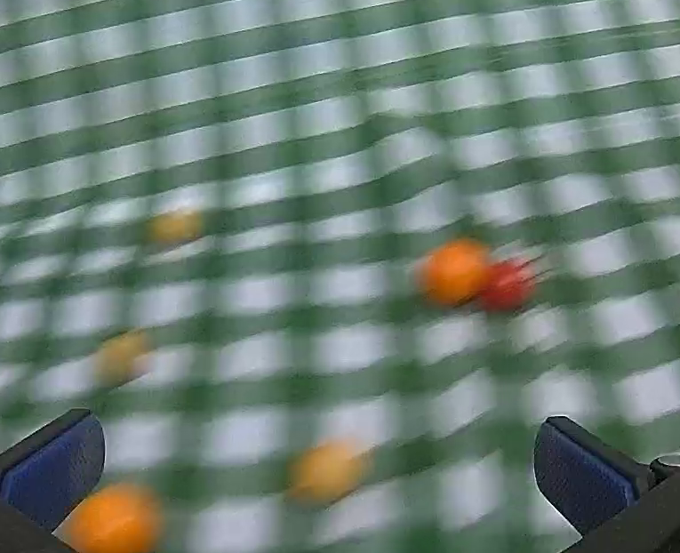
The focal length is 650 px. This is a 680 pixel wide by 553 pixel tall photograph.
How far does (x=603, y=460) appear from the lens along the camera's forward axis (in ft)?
0.34

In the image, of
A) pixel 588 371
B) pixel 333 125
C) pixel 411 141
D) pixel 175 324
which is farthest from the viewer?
pixel 333 125

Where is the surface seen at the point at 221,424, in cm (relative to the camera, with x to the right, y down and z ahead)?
(-6.2, 7.8, 34.2)

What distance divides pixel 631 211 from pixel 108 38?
460 millimetres

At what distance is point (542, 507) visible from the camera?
26.5cm

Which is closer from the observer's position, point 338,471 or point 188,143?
point 338,471

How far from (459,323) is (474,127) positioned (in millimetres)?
188

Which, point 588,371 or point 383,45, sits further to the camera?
point 383,45

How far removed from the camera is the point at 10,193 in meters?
0.56

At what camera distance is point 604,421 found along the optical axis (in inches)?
11.79

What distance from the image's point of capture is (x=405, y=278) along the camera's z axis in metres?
0.42

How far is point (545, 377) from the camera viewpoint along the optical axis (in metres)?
0.33

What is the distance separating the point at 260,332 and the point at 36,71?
35.5 centimetres

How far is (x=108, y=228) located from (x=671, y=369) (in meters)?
0.41

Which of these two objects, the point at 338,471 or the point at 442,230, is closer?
the point at 338,471

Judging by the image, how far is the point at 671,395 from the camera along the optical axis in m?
0.31

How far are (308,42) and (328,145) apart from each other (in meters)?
0.10

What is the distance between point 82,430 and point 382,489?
19.7 cm

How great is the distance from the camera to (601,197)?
1.416 feet

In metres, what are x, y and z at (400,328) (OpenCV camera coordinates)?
(0.035, 0.030, 0.383)

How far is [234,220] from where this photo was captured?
1.597ft

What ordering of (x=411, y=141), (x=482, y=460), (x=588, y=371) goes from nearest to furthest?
1. (x=482, y=460)
2. (x=588, y=371)
3. (x=411, y=141)

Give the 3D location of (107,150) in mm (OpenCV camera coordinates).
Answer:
(-205, -110, 555)
